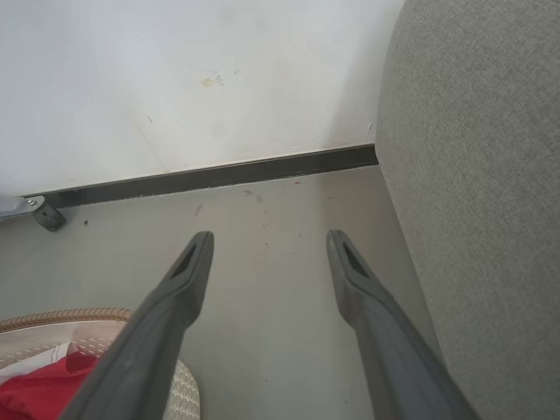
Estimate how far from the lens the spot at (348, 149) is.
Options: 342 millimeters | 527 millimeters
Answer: 527 millimeters
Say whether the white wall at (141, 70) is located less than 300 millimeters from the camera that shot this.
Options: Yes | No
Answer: No
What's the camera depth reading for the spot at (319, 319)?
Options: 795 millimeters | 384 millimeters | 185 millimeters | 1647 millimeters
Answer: 384 millimeters
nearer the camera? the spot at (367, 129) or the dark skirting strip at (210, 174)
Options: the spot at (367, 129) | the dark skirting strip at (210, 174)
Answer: the spot at (367, 129)
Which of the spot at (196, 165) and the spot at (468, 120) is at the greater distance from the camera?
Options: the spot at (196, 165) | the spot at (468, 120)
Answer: the spot at (196, 165)
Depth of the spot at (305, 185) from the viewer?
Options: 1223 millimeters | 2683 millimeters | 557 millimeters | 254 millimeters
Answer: 557 millimeters
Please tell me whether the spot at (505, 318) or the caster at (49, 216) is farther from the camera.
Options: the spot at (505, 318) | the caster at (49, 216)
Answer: the caster at (49, 216)
